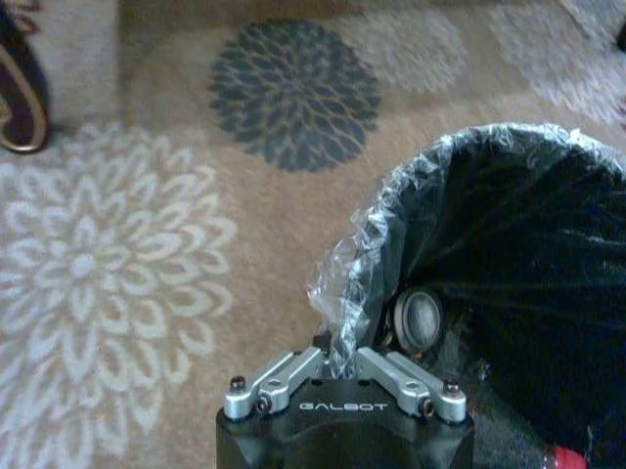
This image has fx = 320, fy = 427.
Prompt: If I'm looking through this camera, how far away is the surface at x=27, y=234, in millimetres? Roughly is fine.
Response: approx. 476 millimeters

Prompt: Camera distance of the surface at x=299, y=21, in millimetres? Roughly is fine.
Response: approx. 768 millimeters

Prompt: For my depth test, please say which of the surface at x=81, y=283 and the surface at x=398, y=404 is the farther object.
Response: the surface at x=81, y=283

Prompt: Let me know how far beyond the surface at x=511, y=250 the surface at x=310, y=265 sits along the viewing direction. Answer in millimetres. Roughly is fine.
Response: approx. 263 millimeters

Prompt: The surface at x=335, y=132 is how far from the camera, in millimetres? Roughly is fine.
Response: approx. 645 millimeters

